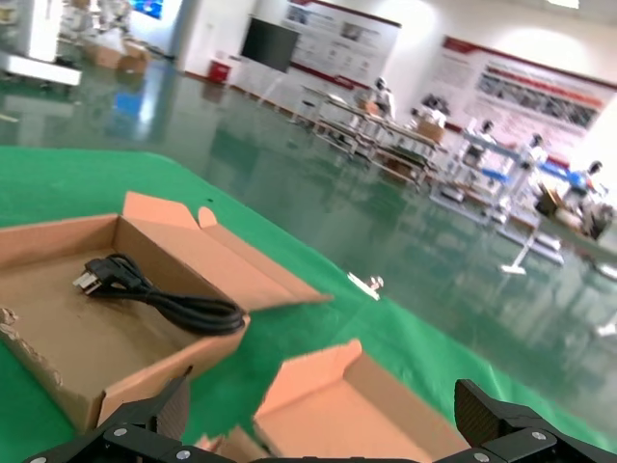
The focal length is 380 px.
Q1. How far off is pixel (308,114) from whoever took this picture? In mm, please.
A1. 5954 millimetres

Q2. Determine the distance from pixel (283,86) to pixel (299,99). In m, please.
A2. 0.381 metres

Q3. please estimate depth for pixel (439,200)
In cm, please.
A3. 488.9 centimetres

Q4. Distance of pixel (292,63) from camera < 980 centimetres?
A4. yes

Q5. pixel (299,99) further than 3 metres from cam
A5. yes

